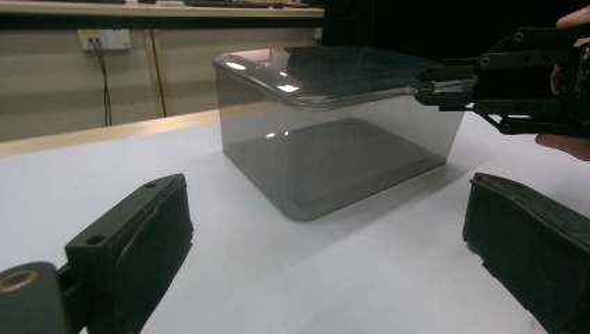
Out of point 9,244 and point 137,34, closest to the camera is point 9,244.
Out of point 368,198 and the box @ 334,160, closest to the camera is the box @ 334,160.
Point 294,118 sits 21 cm from the camera.
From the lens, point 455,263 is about 22 cm away.
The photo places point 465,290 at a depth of 20 cm.
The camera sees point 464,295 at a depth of 20 cm.
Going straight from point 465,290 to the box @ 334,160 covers 13 cm.
